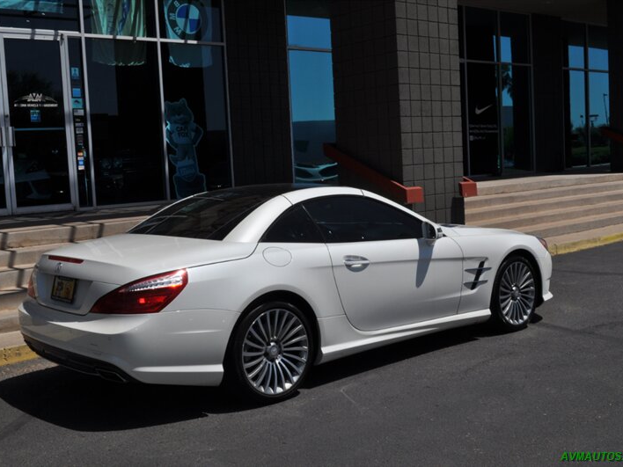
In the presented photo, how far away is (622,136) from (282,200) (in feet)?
47.5

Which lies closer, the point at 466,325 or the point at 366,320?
the point at 366,320

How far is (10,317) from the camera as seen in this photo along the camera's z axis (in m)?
6.86

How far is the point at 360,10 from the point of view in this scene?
1156cm

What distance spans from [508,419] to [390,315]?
1.36 m

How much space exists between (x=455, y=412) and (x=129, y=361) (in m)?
2.12

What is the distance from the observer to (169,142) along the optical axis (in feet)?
42.8

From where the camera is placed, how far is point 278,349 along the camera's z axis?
4.96 meters

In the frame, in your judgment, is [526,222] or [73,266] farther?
[526,222]

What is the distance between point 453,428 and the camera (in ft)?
14.6

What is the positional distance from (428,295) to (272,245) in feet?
5.17

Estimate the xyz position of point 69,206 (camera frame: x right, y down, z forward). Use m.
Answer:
(-3.95, -0.45, 11.76)

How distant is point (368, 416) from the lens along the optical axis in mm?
4715

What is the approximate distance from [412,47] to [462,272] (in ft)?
19.7

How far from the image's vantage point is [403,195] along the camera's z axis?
1103 centimetres

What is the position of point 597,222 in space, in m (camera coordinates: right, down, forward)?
(5.37, -0.22, 13.69)

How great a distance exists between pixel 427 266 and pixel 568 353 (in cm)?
139

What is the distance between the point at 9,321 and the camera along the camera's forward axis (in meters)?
6.84

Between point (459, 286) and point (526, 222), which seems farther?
point (526, 222)

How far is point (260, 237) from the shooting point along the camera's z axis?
5.08m

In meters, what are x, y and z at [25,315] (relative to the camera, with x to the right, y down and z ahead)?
(-2.02, 0.58, 5.07)

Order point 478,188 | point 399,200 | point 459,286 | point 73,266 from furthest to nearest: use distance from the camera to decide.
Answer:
point 478,188, point 399,200, point 459,286, point 73,266

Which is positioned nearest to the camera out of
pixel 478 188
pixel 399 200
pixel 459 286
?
pixel 459 286
